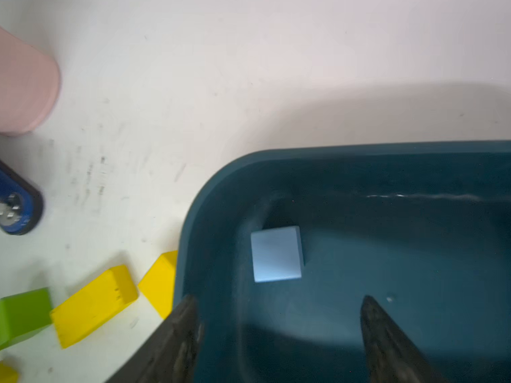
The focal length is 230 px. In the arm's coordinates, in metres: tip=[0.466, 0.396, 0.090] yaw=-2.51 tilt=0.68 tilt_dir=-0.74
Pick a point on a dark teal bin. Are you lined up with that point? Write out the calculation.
Dark teal bin: pixel (460, 231)
Spot straight below the gripper: (293, 284)
Offset right in the image: about 0.112 m
Offset up in the image: about 0.032 m
Image right, in the arm's axes = (cos(yaw), sin(yaw)) = (cos(-2.51), sin(-2.51)) = (-0.807, -0.590)
Image up, in the arm's axes = (-sin(yaw), cos(yaw)) = (0.590, -0.807)
Move = offset right * image right + offset up * image up = 0.112 * (-0.807, -0.590) + 0.032 * (0.590, -0.807) = (-0.072, -0.092) m
New position = tip + move = (0.466, 0.396) + (-0.072, -0.092) = (0.394, 0.304) m
Length of the move = sqrt((-0.072)^2 + (-0.092)^2) = 0.117 m
Lined up (within 0.02 m)? 0.117 >= 0.02, so no
